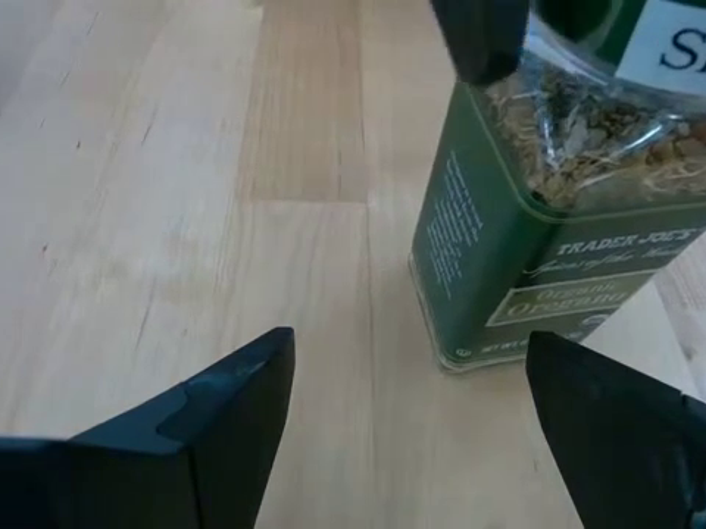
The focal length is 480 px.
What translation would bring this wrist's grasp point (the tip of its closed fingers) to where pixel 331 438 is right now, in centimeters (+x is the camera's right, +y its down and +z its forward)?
(-1.7, 2.5, 1.4)

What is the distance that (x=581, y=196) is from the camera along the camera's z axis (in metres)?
0.071

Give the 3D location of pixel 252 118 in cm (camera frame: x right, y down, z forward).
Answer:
(-4.0, -5.8, 18.8)

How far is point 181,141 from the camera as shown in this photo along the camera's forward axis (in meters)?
0.179

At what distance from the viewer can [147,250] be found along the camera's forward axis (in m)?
0.152

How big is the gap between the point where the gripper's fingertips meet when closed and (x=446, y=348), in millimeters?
20

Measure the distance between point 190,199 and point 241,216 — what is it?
20 millimetres

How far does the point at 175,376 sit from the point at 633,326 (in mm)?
137

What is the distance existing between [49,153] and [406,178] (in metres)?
0.130

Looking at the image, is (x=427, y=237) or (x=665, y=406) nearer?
(x=665, y=406)

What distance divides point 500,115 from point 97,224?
5.26 inches

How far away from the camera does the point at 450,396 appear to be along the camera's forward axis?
0.430ft

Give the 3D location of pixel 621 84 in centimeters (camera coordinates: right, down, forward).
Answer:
(3.5, -2.3, 6.1)

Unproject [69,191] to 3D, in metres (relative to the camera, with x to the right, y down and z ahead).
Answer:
(-0.097, -0.025, 0.163)

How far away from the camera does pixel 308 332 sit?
0.457 ft

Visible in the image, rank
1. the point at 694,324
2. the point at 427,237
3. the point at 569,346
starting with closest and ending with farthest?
the point at 569,346
the point at 427,237
the point at 694,324

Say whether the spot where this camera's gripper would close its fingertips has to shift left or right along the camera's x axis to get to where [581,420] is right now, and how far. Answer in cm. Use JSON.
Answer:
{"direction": "right", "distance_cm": 2.8}

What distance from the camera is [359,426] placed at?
0.125 metres

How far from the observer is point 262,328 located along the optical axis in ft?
0.456

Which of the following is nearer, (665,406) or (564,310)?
(665,406)

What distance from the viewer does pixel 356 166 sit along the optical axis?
0.177m

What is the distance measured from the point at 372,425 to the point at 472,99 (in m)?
0.084

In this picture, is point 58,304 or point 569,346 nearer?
point 569,346

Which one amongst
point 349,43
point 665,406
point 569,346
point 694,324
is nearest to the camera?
point 665,406

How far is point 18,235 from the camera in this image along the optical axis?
152mm

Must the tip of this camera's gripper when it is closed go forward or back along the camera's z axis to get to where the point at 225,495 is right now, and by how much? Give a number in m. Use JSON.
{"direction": "back", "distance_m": 0.037}

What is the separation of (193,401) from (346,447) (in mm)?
61
